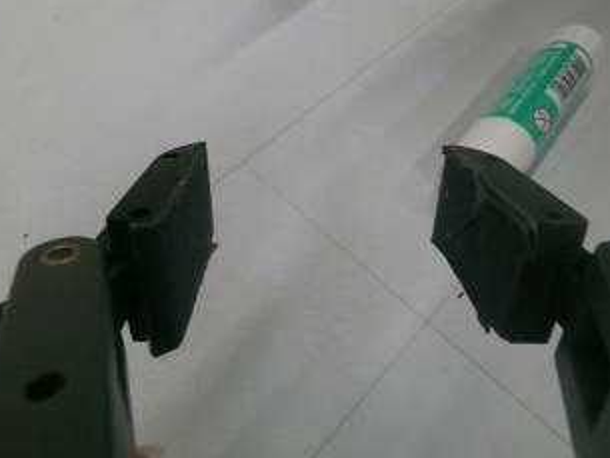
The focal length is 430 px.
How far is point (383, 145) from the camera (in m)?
0.18
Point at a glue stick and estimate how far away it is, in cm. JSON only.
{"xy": [509, 133], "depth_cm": 15.2}
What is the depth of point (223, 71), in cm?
19.9
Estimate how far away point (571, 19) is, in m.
0.22
